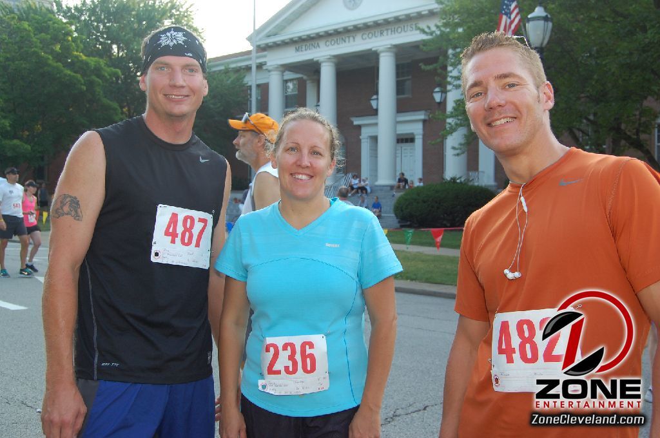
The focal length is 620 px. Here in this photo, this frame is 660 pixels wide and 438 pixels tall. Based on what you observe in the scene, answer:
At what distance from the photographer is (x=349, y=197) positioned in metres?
32.2

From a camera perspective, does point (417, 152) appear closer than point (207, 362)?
No

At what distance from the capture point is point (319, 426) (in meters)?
2.43

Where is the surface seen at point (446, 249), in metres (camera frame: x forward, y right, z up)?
(18.77, 3.52, -0.93)

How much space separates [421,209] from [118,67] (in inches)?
1049

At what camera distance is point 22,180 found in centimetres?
3994

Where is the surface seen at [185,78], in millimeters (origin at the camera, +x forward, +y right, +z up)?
(2707, -629, 612)

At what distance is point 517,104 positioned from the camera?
2.15 m

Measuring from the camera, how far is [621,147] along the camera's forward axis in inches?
770

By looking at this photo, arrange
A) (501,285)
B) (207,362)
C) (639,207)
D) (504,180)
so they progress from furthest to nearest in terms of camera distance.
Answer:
(504,180) → (207,362) → (501,285) → (639,207)

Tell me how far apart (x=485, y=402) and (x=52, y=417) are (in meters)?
1.55

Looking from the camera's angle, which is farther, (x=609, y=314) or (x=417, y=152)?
(x=417, y=152)

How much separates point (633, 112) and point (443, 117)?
279 inches

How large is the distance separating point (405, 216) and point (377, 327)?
2259 cm

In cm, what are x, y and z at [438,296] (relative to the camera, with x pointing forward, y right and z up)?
(1164, 204, -146)

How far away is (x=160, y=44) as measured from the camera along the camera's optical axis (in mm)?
2701

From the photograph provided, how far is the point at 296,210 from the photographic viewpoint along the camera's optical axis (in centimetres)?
259

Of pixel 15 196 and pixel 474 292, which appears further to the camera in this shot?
pixel 15 196

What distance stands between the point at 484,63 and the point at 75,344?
1910 millimetres

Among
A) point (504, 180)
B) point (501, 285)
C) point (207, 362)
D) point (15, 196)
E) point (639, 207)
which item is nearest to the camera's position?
point (639, 207)

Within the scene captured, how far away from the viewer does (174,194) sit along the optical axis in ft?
8.45

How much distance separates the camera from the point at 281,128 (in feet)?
8.87

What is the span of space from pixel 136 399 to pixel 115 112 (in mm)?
38670
